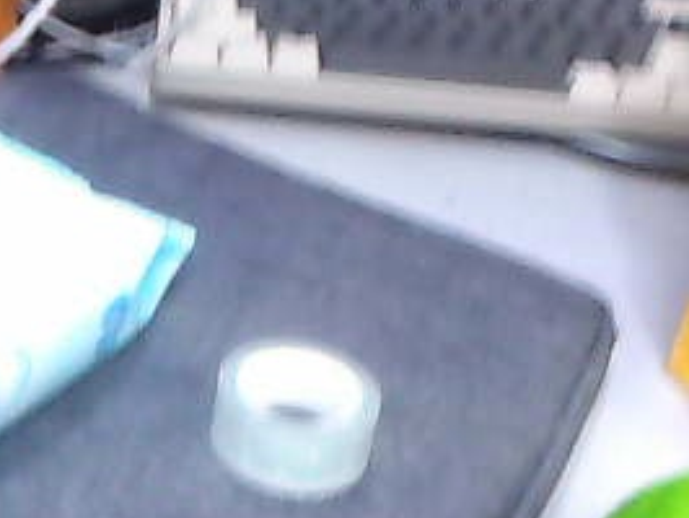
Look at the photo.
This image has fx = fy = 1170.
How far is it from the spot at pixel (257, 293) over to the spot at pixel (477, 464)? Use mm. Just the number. 95
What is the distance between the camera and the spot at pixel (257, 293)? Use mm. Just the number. 397
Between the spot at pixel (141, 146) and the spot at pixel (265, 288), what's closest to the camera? spot at pixel (265, 288)
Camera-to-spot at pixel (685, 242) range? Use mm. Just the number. 529
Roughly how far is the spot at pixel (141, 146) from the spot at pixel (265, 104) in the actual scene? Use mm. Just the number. 101
